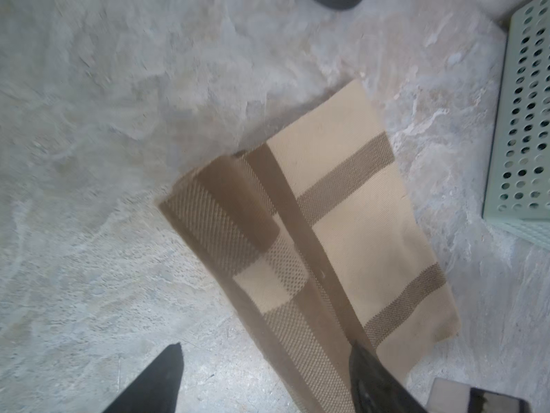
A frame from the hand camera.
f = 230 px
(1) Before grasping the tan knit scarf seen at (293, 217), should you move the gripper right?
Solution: Yes.
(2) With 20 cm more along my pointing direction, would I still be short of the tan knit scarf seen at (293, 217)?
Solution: No.
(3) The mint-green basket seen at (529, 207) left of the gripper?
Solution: No.
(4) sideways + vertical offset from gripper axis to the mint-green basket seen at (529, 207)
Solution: Right by 326 mm / down by 34 mm.
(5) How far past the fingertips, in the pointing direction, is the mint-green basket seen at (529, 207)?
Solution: 201 mm.
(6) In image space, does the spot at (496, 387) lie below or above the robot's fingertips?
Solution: Below.
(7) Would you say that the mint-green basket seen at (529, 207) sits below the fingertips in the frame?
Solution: No.
